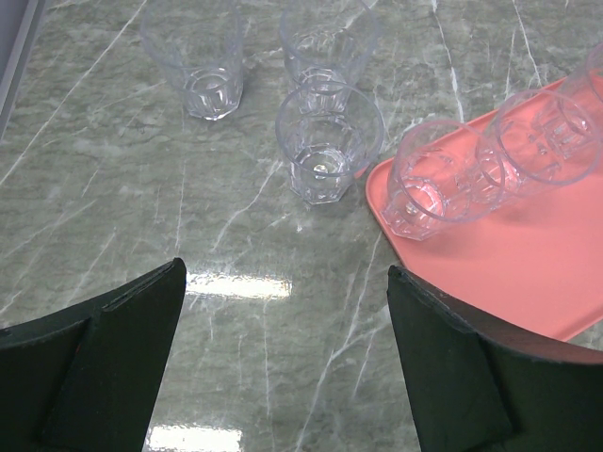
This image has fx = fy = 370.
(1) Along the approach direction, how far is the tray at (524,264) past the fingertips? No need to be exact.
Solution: approx. 0.12 metres
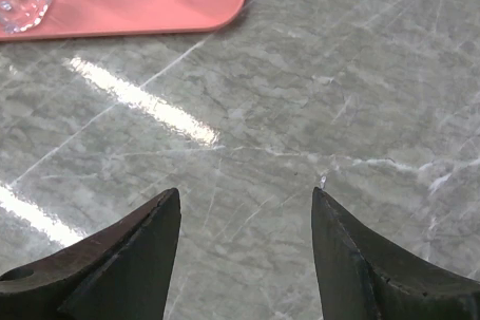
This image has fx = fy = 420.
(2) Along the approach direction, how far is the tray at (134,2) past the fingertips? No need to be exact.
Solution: approx. 0.24 metres
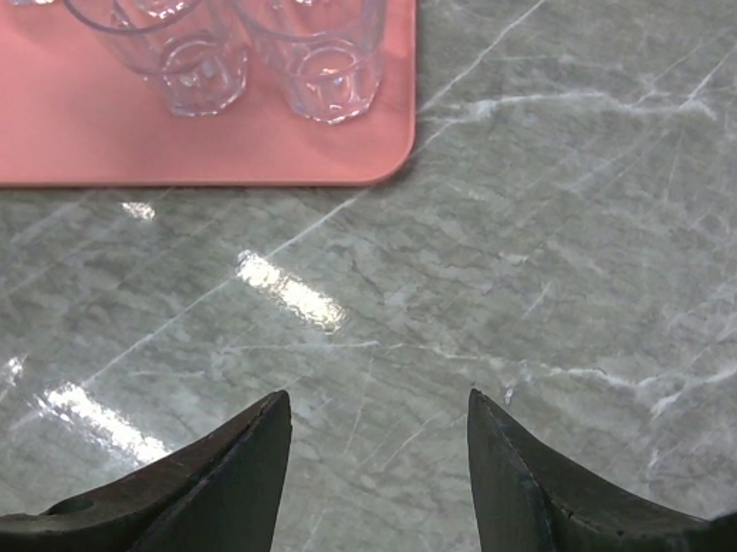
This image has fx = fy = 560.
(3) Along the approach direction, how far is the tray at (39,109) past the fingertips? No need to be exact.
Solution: approx. 0.27 metres
